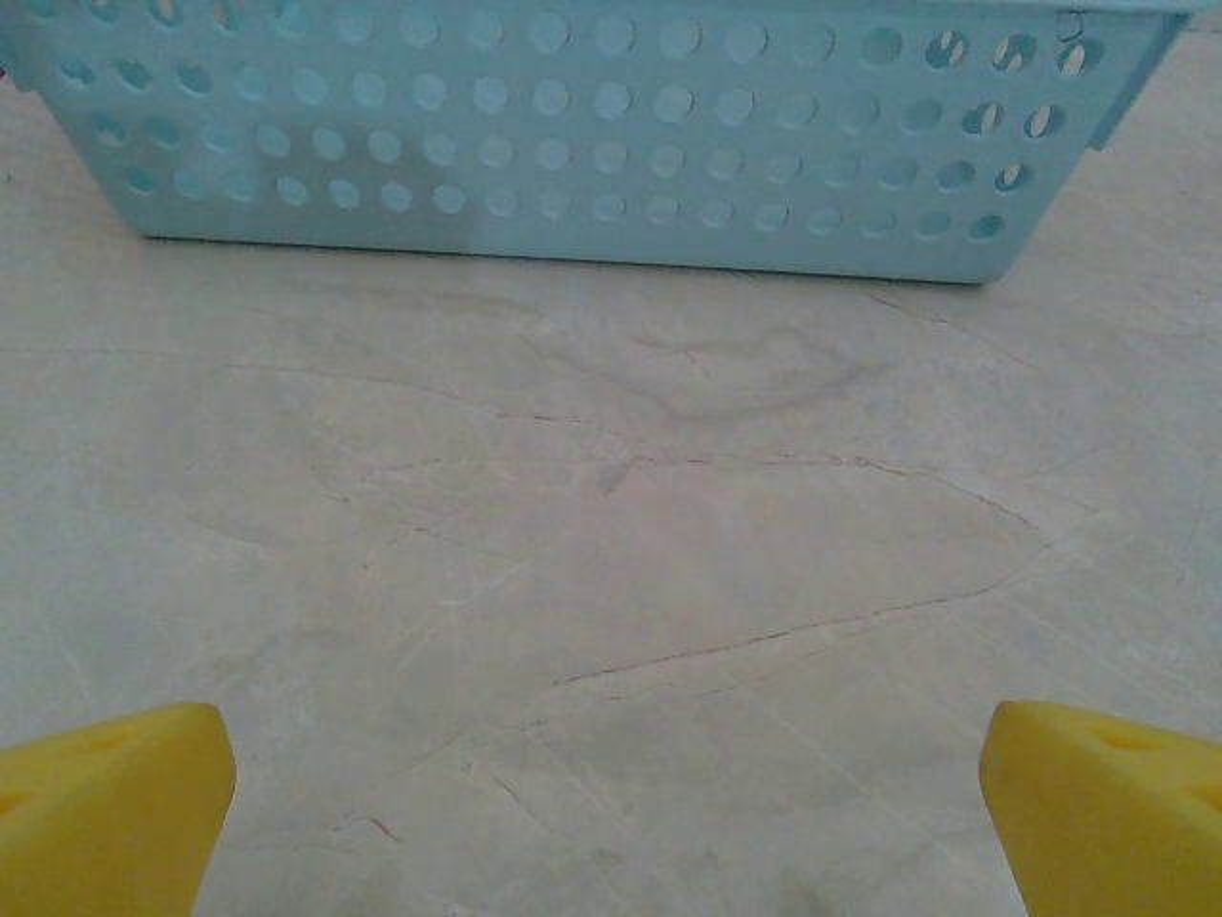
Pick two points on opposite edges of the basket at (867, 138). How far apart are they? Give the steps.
Physical size ≈ 26.5 cm
Opposite edges: (73, 141), (1104, 141)
Apparent size = 1104 - 73 = 1031 px
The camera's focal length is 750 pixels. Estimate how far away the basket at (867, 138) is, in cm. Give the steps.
Depth = focal length · physical size / apparent size = 750 · 26.5 / 1031 = 19.3 cm
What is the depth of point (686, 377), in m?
0.20
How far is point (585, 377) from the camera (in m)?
0.20
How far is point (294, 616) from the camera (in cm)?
15.7
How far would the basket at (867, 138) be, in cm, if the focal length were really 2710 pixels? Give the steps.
Depth = focal length · physical size / apparent size = 2710 · 26.5 / 1031 = 69.7 cm
